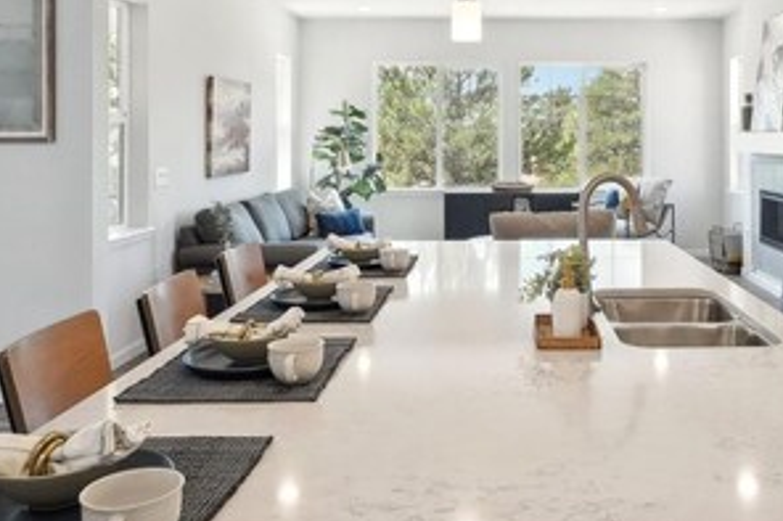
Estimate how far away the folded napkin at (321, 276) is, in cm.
235.8
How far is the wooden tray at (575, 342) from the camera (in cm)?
189.9
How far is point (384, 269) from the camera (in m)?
2.990
